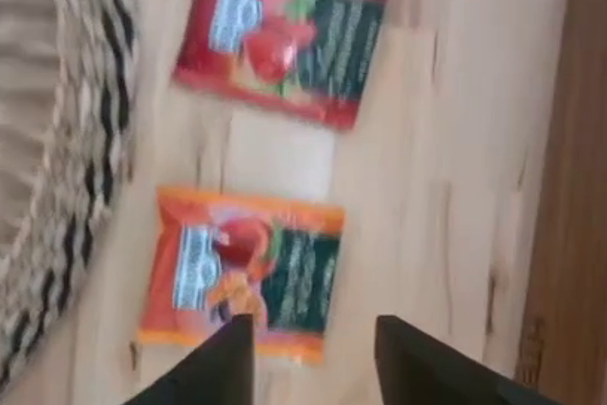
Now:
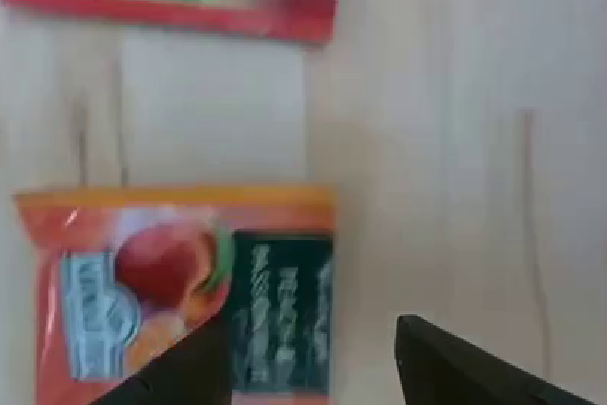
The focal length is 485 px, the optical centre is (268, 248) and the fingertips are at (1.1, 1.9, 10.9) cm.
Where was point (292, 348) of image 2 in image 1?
[306, 304]
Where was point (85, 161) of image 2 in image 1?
[199, 175]
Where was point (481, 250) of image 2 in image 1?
[418, 258]
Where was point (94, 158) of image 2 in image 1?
[206, 174]
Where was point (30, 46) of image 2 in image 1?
[180, 105]
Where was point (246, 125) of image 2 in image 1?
[297, 168]
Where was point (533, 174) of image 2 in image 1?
[449, 218]
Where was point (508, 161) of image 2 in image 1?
[437, 209]
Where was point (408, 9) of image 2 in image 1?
[394, 121]
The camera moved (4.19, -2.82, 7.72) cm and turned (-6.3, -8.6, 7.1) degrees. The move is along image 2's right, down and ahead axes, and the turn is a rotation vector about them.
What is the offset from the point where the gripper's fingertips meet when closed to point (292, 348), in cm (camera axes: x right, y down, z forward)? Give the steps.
Match in image 1: (306, 304)
Lens distortion: small
Without the rotation = (306, 304) rotated by (6.3, 8.6, -7.1) degrees = (384, 241)
Parallax in y = 241 − 348 = -107 px
Pixels from centre = 241 − 248 = -7 px
Depth = (focal length × move down − pixels from centre × move ahead) ÷ parallax = (485 × (-2.82) − (-7) × 7.72) ÷ (-107) = (-1367.7 − (-54.04)) ÷ (-107) = -1313.66 ÷ (-107) = 12.3 cm
Right of the camera = (x − centre x) × depth ÷ focal length = (292 − 268) × 12.3 ÷ 485 = 0.6 cm
Down from the camera = (y − centre y) × depth ÷ focal length = (348 − 248) × 12.3 ÷ 485 = 2.5 cm
Offset = (right, down, depth) − fingertips = (0.6, 2.5, 12.3) − (1.1, 1.9, 10.9) = (-0.5, 0.6, 1.4) cm
Between the fingers? maybe
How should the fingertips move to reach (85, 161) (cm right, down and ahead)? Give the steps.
Match in image 1: (199, 175)
Lens distortion: small
Without the rotation = (199, 175) rotated by (6.3, 8.6, -7.1) degrees = (260, 125)
Parallax in x = 260 − 85 = 175 px
Pixels from centre = 260 − 268 = -8 px
Depth = (focal length × move right − pixels from centre × move ahead) ÷ parallax = (485 × 4.19 − (-8) × 7.72) ÷ 175 = (2032.15 − (-61.76)) ÷ 175 = 2093.91 ÷ 175 = 12.0 cm
Right of the camera = (x − centre x) × depth ÷ focal length = (85 − 268) × 12.0 ÷ 485 = -4.5 cm
Down from the camera = (y − centre y) × depth ÷ focal length = (161 − 248) × 12.0 ÷ 485 = -2.2 cm
Offset = (right, down, depth) − fingertips = (-4.5, -2.2, 12.0) − (1.1, 1.9, 10.9) = (-5.6, -4.1, 1.1) cm
Between the fingers? no
